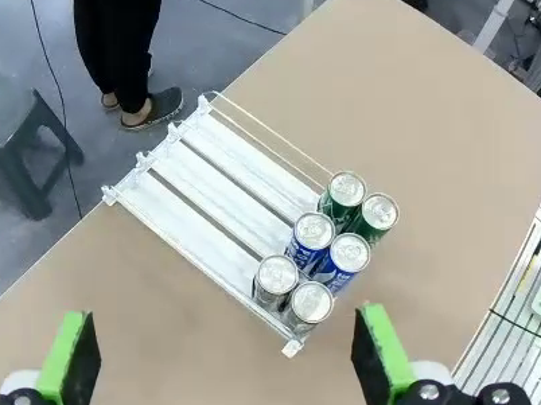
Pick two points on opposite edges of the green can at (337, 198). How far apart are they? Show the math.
Actual size ≈ 5.2 cm
Endpoints: (324, 191), (358, 210)
Size in the image = sqrt((358 - 324)^2 + (210 - 191)^2) = 39 px
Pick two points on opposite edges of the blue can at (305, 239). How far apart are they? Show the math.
Actual size ≈ 4.5 cm
Endpoints: (293, 233), (326, 249)
Size in the image = sqrt((326 - 293)^2 + (249 - 233)^2) = 37 px
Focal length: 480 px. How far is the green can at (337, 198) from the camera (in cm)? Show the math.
Depth = focal length * actual size / size in the image = 480 * 5.2 / 39 = 64.0 cm
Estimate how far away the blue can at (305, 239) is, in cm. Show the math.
Depth = focal length * actual size / size in the image = 480 * 4.5 / 37 = 58.4 cm
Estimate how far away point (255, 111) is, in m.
0.841
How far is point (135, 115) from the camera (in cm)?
181.6
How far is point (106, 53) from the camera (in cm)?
151.0
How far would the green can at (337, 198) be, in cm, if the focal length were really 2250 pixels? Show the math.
Depth = focal length * actual size / size in the image = 2250 * 5.2 / 39 = 300.0 cm
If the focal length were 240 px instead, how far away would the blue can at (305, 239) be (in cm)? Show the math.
Depth = focal length * actual size / size in the image = 240 * 4.5 / 37 = 29.2 cm
